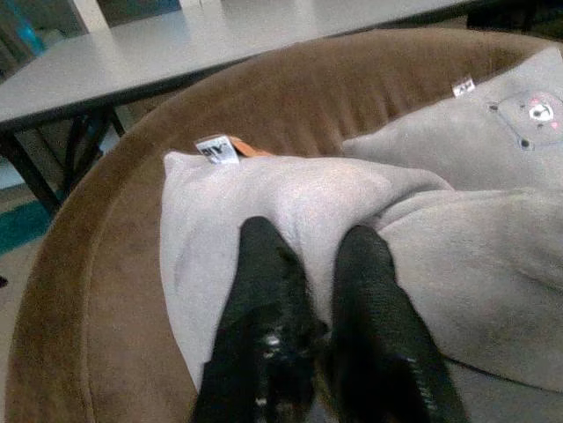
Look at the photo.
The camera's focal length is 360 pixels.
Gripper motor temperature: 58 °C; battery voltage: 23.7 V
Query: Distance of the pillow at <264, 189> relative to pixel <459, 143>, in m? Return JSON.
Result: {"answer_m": 0.338}
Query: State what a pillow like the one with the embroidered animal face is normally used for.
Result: It is normally used for resting the head or for comfort while sitting.
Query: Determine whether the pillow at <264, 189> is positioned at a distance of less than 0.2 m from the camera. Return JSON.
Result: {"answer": true}
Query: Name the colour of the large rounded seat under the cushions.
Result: The large rounded seat is brown.
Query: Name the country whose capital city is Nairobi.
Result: Nairobi is the capital of Kenya.
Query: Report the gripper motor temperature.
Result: 58 °C
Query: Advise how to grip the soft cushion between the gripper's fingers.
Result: Pinch a fold gently, then lift slowly.
